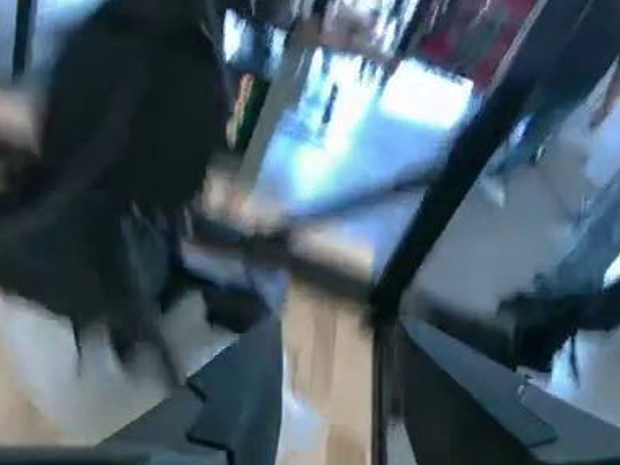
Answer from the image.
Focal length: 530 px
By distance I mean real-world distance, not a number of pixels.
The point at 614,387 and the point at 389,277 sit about 2.09 m from each other.
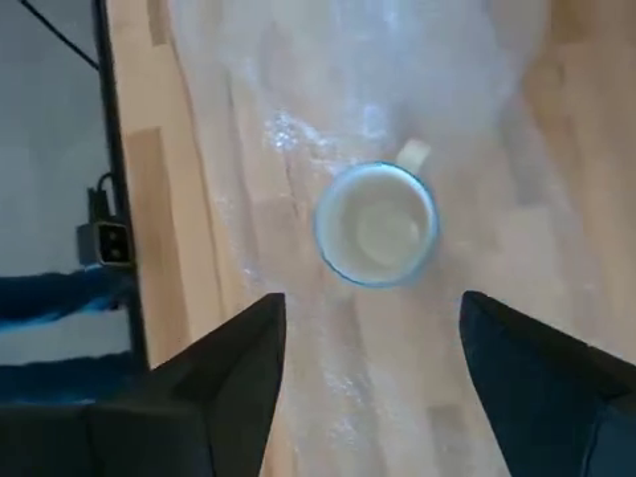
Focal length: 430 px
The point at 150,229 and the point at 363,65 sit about 0.28 m from each other.
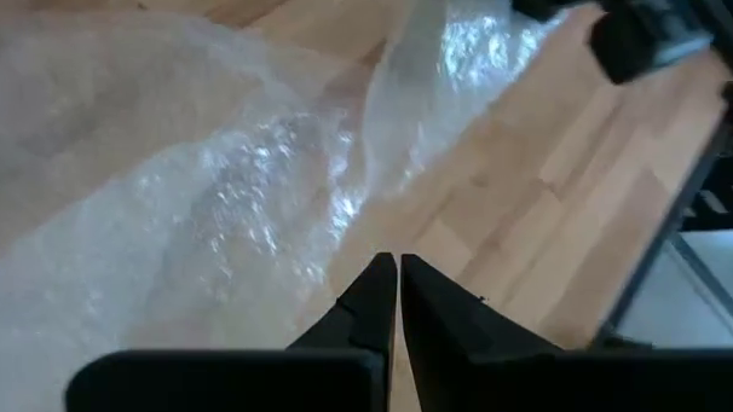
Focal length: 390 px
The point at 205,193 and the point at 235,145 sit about 0.04 m from each other.
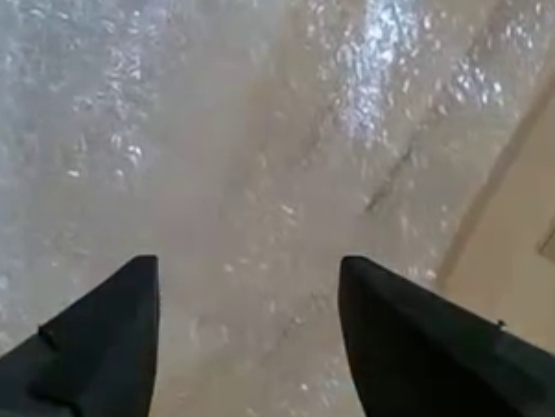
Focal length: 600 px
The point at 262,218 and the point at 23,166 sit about 0.11 m from each other.
